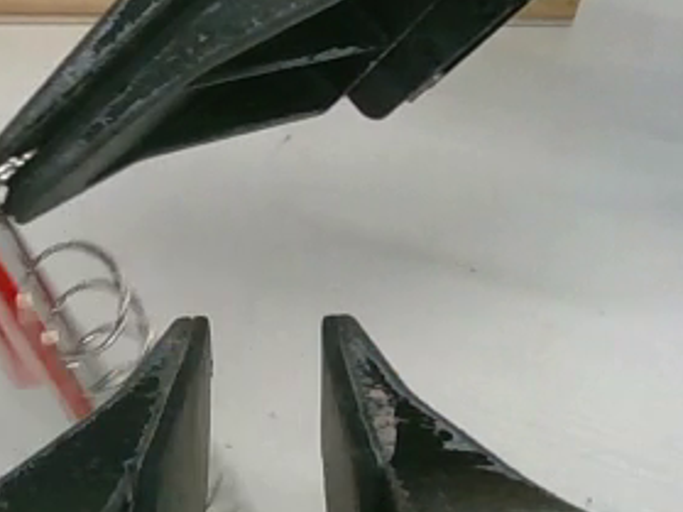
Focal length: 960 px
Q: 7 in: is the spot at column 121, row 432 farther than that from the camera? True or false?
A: False
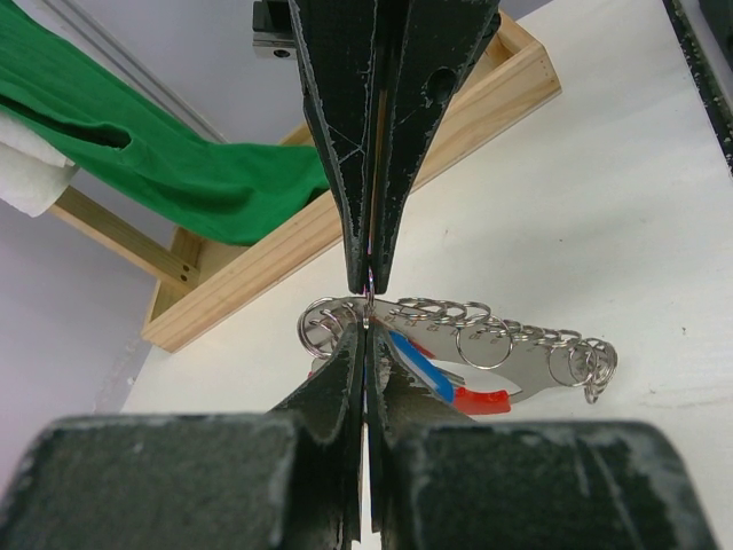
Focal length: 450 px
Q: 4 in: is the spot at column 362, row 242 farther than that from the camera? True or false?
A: True
